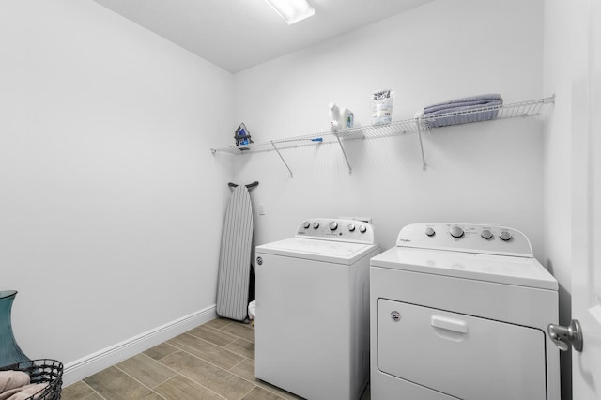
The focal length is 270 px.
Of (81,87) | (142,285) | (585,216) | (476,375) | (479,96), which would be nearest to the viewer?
(585,216)

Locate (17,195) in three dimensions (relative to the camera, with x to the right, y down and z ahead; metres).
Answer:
(-1.54, -0.02, 1.48)

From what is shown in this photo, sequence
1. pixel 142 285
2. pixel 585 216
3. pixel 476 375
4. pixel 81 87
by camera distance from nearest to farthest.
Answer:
1. pixel 585 216
2. pixel 476 375
3. pixel 81 87
4. pixel 142 285

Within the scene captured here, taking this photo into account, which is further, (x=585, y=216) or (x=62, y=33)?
(x=62, y=33)

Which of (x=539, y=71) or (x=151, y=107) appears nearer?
(x=539, y=71)

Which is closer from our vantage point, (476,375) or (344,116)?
(476,375)

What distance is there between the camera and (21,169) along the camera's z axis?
4.90 feet

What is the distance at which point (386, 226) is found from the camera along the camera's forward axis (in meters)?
1.96

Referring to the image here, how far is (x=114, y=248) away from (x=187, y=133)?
109 centimetres

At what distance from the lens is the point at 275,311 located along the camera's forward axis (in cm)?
159

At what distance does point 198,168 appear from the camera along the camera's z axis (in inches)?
97.7

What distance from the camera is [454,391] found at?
3.66 feet

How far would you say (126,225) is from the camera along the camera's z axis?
1953 mm

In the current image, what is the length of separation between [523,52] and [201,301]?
2953 mm

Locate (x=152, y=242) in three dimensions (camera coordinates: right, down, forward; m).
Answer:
(-1.15, 0.33, 2.12)

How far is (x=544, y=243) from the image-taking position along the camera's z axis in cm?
152

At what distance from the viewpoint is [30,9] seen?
1.53 m

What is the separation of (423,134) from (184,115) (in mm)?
1933

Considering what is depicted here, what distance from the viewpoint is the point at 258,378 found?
1.67 m

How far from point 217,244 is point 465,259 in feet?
6.81

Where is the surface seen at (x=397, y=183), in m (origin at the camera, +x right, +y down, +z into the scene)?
(0.69, -0.12, 1.93)

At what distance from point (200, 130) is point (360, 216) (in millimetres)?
1633

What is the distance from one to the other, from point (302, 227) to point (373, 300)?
89 centimetres
